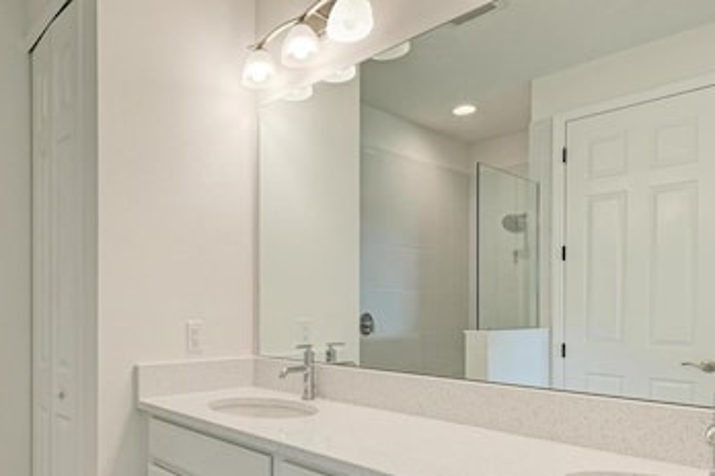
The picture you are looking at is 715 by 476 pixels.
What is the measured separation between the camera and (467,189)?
171 cm

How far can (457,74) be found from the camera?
176 centimetres

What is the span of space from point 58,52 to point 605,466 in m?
2.19

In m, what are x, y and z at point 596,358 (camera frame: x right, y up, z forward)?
(0.54, -0.29, 1.40)

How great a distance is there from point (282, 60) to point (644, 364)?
1518 millimetres

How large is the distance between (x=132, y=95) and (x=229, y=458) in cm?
124

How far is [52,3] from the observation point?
1993mm

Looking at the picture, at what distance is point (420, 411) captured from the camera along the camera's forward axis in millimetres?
1648

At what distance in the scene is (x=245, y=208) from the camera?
2107 millimetres

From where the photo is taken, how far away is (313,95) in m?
2.11

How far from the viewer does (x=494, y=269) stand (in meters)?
1.63

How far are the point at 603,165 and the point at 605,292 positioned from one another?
300 millimetres

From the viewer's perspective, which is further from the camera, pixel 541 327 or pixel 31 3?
pixel 31 3

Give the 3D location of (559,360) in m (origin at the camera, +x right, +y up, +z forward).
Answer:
(0.48, -0.31, 1.45)

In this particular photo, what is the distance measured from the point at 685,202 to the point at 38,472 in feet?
7.63

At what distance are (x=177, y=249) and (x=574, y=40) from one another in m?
1.30

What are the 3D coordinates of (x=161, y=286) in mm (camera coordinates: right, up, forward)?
(-695, -167, 1783)

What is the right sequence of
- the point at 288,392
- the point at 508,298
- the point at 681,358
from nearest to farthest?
the point at 681,358 < the point at 508,298 < the point at 288,392

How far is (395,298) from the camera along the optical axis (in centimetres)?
184

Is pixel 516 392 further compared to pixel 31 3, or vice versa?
pixel 31 3

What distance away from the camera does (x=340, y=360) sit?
1921 millimetres

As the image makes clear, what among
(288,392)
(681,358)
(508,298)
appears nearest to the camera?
(681,358)
